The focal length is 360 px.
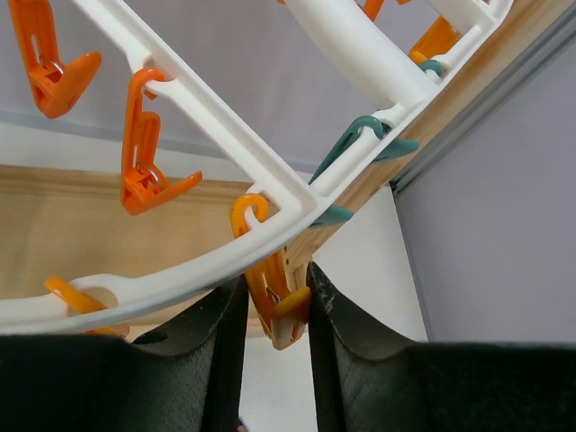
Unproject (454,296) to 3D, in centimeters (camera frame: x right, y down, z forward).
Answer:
(29.9, 14.5, 63.6)

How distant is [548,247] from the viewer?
1.638 ft

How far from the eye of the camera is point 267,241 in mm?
109

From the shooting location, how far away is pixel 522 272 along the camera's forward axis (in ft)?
1.731

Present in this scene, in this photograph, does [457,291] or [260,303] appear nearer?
[260,303]

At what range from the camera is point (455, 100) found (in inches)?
10.49

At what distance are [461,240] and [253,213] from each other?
2.018 feet

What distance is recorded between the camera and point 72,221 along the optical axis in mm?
504

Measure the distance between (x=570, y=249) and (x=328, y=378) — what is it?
54.2 centimetres

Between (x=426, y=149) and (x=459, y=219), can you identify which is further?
(x=426, y=149)

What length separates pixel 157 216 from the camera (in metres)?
0.552

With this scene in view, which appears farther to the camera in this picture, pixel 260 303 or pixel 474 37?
pixel 474 37

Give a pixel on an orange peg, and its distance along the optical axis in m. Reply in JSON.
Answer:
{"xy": [282, 312], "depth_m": 0.124}

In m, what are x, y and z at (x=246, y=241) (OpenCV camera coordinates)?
(-0.013, 0.008, 0.109)

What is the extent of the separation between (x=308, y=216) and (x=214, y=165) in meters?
0.560

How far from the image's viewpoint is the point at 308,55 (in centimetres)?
52.5

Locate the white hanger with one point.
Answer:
(224,134)

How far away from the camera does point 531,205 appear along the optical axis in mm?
527

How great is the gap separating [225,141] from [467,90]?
0.721ft
